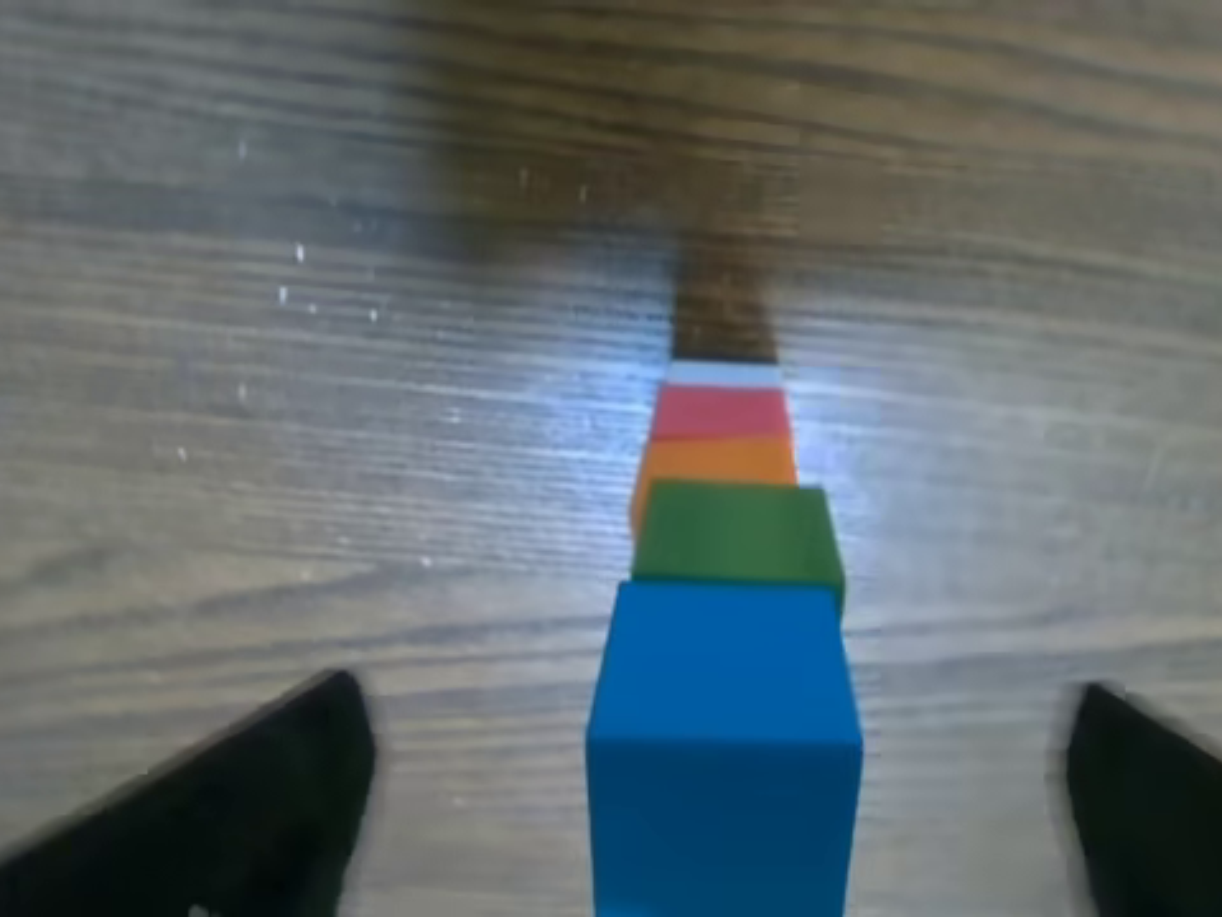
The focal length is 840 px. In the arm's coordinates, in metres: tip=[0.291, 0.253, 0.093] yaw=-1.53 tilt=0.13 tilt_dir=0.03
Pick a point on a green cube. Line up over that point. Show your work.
Green cube: at (726, 533)
Where the gripper would land: (716, 723)
Gap right in the image: about 0.001 m
Gap up in the image: about 0.015 m
Image right, in the arm's axes = (cos(yaw), sin(yaw)) = (cos(-1.53), sin(-1.53)) = (0.041, -0.999)
Image up, in the arm's axes = (-sin(yaw), cos(yaw)) = (0.999, 0.041)
Move = gap right * image right + gap up * image up = 0.001 * (0.041, -0.999) + 0.015 * (0.999, 0.041) = (0.015, 0.000) m
Target = tip + move = (0.291, 0.253) + (0.015, 0.000) = (0.306, 0.253) m
Length of the move = sqrt(0.015^2 + 0.000^2) = 0.015 m
Lined up before the move (within 0.02 m)? 0.015 < 0.02, so yes
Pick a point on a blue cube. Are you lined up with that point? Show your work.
Blue cube: at (726, 747)
Where the gripper would land: (716, 723)
Gap right in the image: about 0.001 m
Gap up in the image: about 0.010 m (measured parallel to the ground, though from here the point appears below the landing spot)
Image right, in the arm's axes = (cos(yaw), sin(yaw)) = (cos(-1.53), sin(-1.53)) = (0.041, -0.999)
Image up, in the arm's axes = (-sin(yaw), cos(yaw)) = (0.999, 0.041)
Move = gap right * image right + gap up * image up = 0.001 * (0.041, -0.999) + 0.010 * (0.999, 0.041) = (0.010, -0.001) m
Target = tip + move = (0.291, 0.253) + (0.010, -0.001) = (0.301, 0.252) m
Length of the move = sqrt(0.010^2 + (-0.001)^2) = 0.010 m
Lined up (within 0.02 m)? 0.010 < 0.02, so yes
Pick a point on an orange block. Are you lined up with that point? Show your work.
Orange block: at (754, 459)
Where the gripper would land: (716, 723)
Gap right in the image: about 0.006 m
Gap up in the image: about 0.016 m
Image right, in the arm's axes = (cos(yaw), sin(yaw)) = (cos(-1.53), sin(-1.53)) = (0.041, -0.999)
Image up, in the arm's axes = (-sin(yaw), cos(yaw)) = (0.999, 0.041)
Move = gap right * image right + gap up * image up = 0.006 * (0.041, -0.999) + 0.016 * (0.999, 0.041) = (0.016, -0.005) m
Target = tip + move = (0.291, 0.253) + (0.016, -0.005) = (0.307, 0.248) m
Length of the move = sqrt(0.016^2 + (-0.005)^2) = 0.017 m
Lined up (within 0.02 m)? 0.017 < 0.02, so yes
